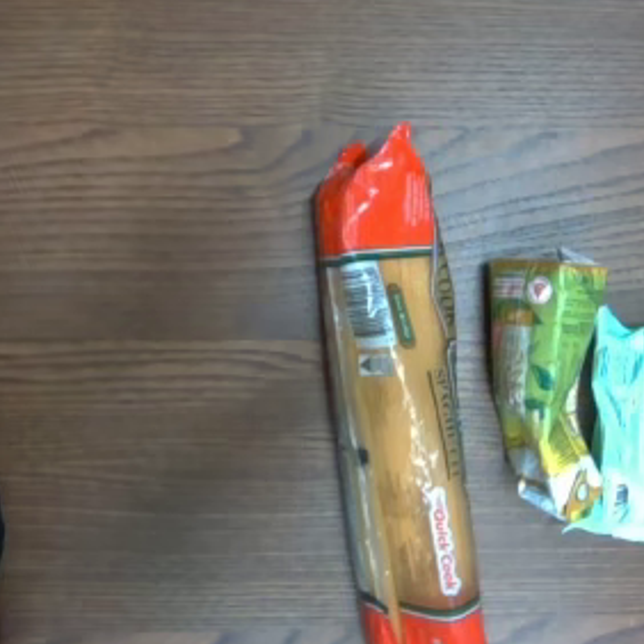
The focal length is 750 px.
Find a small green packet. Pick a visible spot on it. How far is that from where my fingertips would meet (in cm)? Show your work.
Where the fingertips would meet: pixel (373, 505), depth ≈ 9.5 cm
Small green packet: pixel (544, 288), depth ≈ 37.9 cm
Ahead = object depth - fingertip depth = 37.9 - 9.5 = 28.4 cm
Right of the fingertips ≈ 8.4 cm
Down from the fingertips ≈ -1.0 cm
Straight-line distance = sqrt(ahead^2 + right^2 + down^2) = sqrt(28.4^2 + 8.4^2 + (-1.0)^2) = 29.6 cm
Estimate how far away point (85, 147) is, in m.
0.424
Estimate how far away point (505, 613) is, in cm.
42.3
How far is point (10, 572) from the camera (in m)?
0.405
